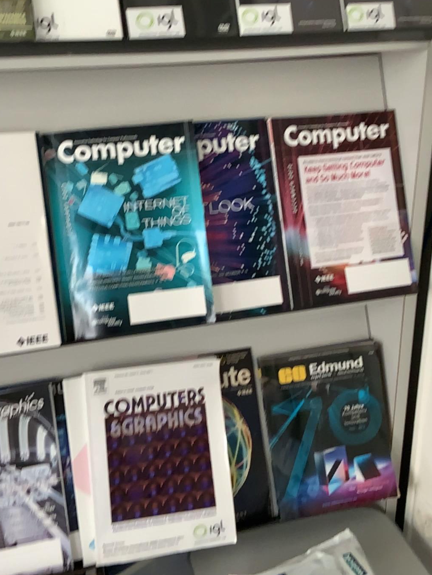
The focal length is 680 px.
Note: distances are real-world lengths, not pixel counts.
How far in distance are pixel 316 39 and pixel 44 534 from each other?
0.79 m

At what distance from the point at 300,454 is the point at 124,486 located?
0.29m

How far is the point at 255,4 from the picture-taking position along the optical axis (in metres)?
0.80

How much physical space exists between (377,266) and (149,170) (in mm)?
363

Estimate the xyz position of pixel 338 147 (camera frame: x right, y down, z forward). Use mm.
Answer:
(179, -204, 985)

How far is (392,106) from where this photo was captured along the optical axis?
100cm

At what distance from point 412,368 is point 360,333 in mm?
119

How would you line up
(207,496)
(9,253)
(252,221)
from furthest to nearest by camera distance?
(207,496)
(252,221)
(9,253)

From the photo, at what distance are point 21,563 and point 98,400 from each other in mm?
254

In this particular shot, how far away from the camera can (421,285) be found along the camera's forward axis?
1085 mm

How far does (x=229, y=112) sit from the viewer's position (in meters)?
0.96

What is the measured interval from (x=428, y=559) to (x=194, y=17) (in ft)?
3.02

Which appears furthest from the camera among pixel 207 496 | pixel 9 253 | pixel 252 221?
pixel 207 496

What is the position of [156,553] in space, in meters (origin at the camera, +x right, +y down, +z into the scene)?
(-0.09, 0.40, 1.06)

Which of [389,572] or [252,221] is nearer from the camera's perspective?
[252,221]

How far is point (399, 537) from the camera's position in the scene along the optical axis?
1165 mm

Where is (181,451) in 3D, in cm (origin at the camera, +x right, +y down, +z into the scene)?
(-5, 25, 106)

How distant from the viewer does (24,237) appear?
856 millimetres

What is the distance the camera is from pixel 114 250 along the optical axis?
893mm

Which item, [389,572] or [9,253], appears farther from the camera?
[389,572]

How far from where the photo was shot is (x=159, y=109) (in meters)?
0.93

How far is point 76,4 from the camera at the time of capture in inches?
29.3
